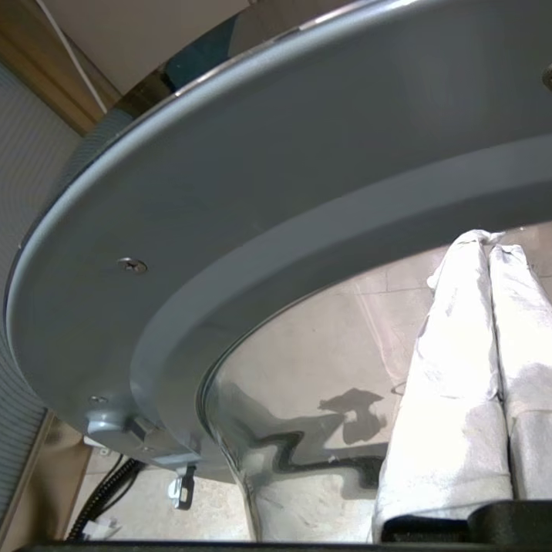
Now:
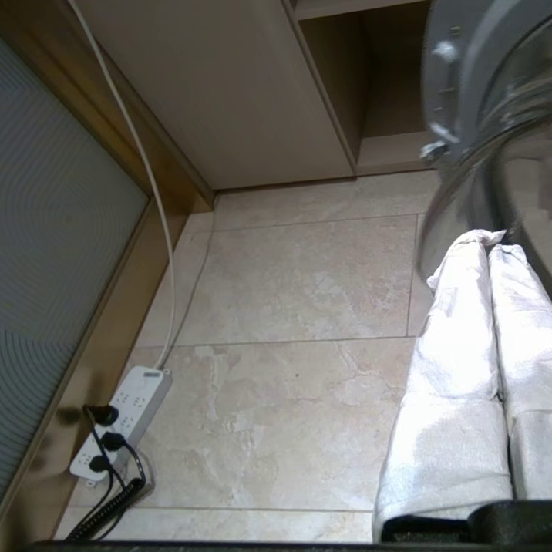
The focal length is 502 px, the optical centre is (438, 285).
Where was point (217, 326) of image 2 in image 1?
hidden
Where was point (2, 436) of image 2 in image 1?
[18, 416]
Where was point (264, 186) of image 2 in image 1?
hidden
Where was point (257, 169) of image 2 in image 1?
hidden
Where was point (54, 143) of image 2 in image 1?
[37, 139]
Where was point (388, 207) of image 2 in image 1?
hidden
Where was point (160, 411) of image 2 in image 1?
hidden
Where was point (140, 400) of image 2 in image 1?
hidden
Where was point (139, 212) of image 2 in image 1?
hidden
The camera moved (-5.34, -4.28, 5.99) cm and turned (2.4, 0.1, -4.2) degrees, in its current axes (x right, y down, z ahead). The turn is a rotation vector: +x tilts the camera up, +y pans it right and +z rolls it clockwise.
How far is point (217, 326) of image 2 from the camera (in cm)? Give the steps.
Match in image 1: hidden, so can't triangulate
Depth by eye ≈ 124.5 cm
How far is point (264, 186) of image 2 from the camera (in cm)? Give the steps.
Match in image 1: hidden, so can't triangulate
Depth by eye ≈ 152.2 cm
